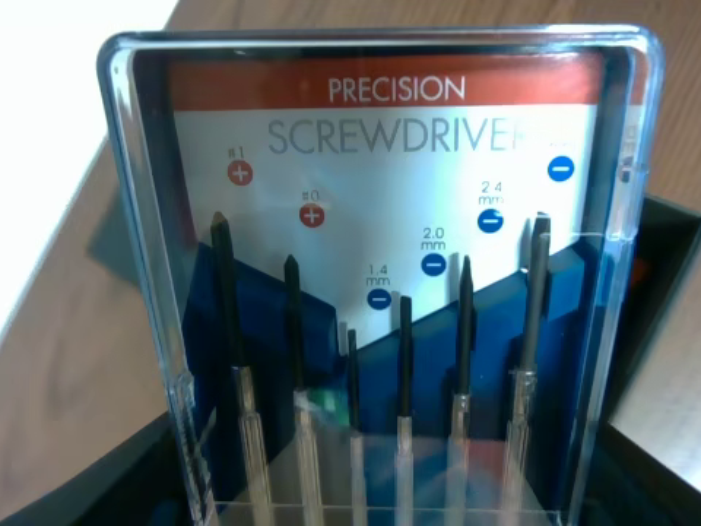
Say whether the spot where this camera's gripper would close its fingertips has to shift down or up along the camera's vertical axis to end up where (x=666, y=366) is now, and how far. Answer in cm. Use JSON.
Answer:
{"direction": "down", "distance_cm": 2.5}

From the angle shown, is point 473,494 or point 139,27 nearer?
point 473,494

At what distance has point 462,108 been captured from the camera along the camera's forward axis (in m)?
0.069

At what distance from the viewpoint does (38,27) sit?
0.368 m

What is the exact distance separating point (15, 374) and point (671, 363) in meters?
0.522

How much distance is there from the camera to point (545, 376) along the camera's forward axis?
0.081 meters

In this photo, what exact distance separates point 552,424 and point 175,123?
8.2 centimetres

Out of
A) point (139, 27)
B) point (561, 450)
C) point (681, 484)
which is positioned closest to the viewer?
point (681, 484)

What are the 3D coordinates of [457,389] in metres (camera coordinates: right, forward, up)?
(0.019, 0.083, -0.023)

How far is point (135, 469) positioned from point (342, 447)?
36 mm

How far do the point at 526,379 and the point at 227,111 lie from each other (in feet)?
0.217

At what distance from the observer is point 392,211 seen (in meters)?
0.075

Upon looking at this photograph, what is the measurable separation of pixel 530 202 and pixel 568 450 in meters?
0.045

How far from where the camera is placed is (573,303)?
0.250 ft

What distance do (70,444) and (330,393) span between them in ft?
1.368

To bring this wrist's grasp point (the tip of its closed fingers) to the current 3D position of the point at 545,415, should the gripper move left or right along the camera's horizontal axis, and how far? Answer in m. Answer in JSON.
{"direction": "right", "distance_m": 0.028}

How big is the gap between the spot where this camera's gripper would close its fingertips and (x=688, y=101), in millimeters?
303

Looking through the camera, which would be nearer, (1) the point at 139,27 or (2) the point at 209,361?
(2) the point at 209,361

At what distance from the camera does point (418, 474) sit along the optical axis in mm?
90

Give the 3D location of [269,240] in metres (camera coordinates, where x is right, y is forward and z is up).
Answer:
(-0.013, 0.079, 0.004)

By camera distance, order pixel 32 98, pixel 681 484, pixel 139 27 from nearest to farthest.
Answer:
pixel 681 484 < pixel 32 98 < pixel 139 27

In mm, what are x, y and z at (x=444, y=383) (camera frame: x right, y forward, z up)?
(17, 84, -22)

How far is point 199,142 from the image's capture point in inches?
2.99

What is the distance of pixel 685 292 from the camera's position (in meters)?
0.258

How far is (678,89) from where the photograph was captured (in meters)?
0.279

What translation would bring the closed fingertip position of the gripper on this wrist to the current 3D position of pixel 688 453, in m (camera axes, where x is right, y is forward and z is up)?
(0.179, 0.148, -0.071)

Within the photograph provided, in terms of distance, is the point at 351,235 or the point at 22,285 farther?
the point at 22,285
